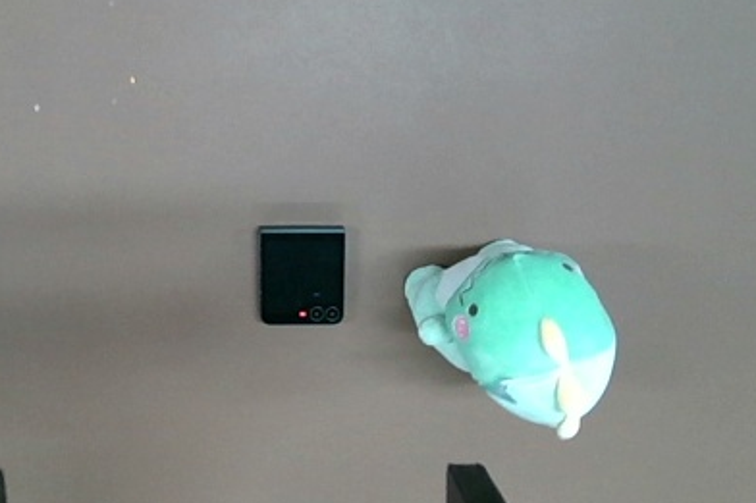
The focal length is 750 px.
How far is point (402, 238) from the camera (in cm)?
63.1
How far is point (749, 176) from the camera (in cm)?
62.7
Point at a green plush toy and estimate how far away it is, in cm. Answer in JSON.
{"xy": [523, 332], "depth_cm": 45.7}
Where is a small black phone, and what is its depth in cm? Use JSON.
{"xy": [301, 274], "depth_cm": 62.3}
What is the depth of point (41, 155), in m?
0.61
